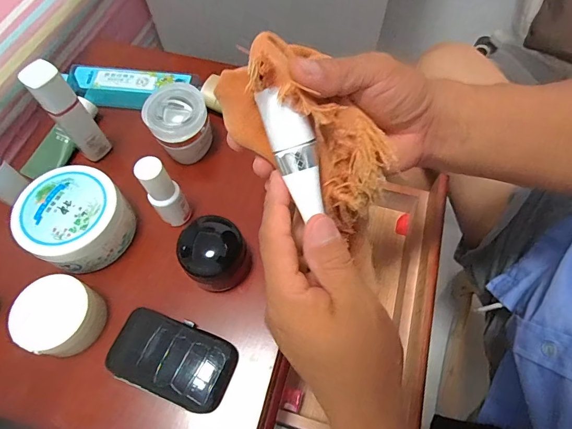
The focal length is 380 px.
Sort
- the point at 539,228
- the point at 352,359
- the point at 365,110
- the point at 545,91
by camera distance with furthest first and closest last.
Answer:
1. the point at 539,228
2. the point at 545,91
3. the point at 365,110
4. the point at 352,359

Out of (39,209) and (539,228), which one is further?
(539,228)

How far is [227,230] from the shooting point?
358 mm

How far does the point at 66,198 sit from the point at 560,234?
21.65 inches

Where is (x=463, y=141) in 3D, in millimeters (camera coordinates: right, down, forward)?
(131, -54, 280)

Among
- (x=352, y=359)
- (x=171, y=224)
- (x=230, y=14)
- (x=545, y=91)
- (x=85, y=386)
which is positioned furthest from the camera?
(x=230, y=14)

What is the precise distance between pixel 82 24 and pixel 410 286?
597 millimetres

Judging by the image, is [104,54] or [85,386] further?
[104,54]

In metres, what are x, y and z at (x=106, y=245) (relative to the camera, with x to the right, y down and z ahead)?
(-0.174, 0.030, 0.368)

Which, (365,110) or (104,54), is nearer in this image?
(365,110)

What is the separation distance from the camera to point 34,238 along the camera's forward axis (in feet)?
1.120

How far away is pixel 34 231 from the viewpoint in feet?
1.129

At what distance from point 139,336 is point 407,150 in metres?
0.279

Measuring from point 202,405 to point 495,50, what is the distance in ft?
4.036

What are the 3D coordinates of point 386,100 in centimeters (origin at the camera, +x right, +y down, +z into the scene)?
(6.6, -7.5, 24.9)

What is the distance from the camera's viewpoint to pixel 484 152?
0.282 m

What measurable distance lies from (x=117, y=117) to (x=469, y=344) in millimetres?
739

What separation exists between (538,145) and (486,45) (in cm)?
103.4

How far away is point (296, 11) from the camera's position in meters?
0.709

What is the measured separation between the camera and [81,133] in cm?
41.4

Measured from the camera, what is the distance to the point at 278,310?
22.4cm

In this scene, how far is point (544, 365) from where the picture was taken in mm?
307

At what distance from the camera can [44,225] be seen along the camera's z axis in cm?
34.7
